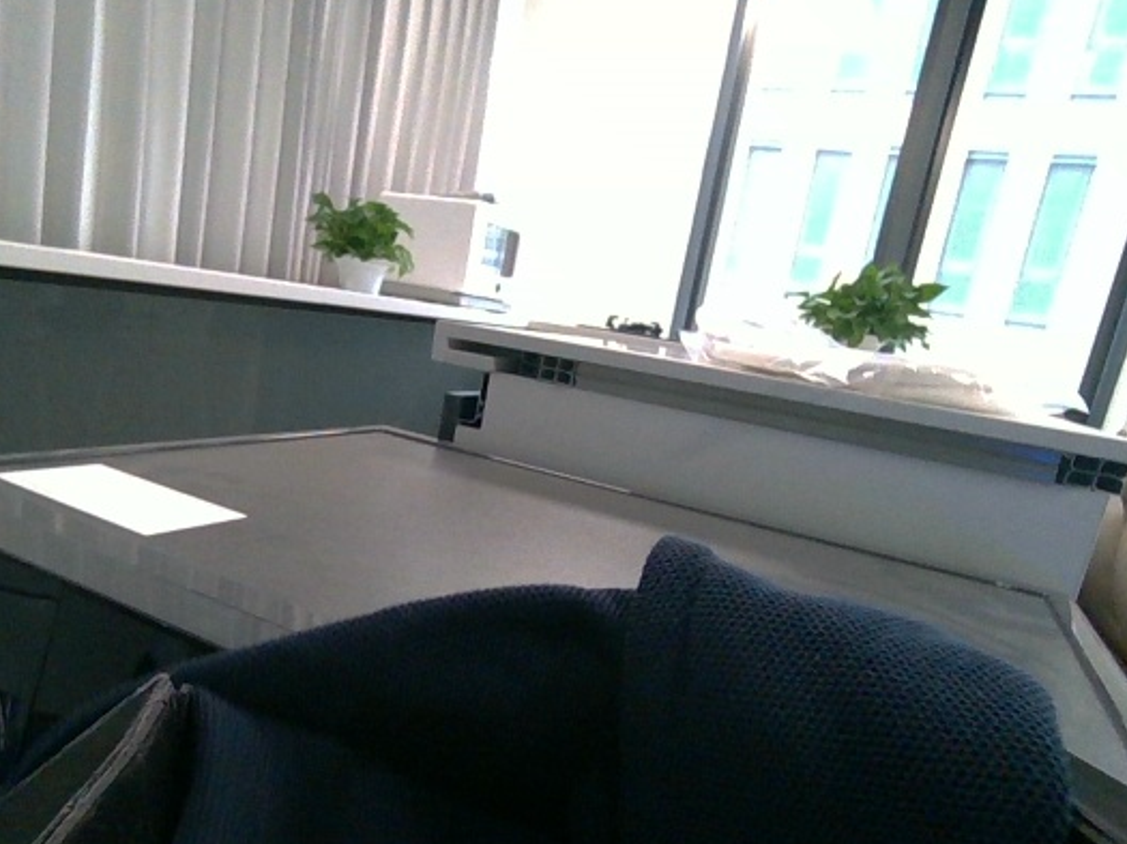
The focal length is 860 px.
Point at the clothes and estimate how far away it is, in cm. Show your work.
Location: (724, 787)
Endpoints: (189, 768), (1067, 768)
Apparent size = 1067 - 189 = 878 px
Actual size: about 8.1 cm
Distance from the camera = focal length * actual size / apparent size = 860 * 8.1 / 878 = 7.9 cm
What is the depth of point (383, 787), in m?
0.097
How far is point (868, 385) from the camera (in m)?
0.698
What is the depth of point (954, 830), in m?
0.068
